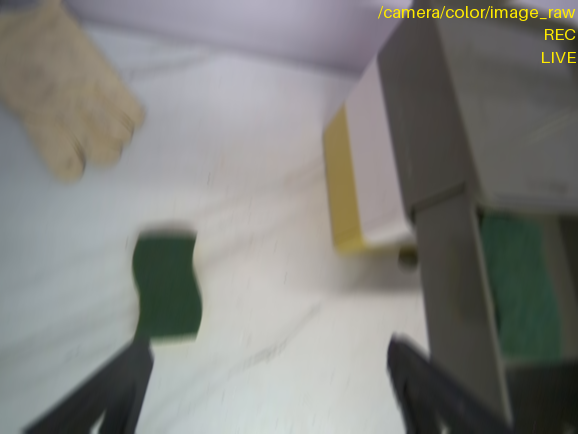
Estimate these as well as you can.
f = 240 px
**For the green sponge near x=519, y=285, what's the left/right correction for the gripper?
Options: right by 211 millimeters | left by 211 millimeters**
right by 211 millimeters

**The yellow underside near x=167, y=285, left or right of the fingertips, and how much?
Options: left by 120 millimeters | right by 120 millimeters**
left by 120 millimeters

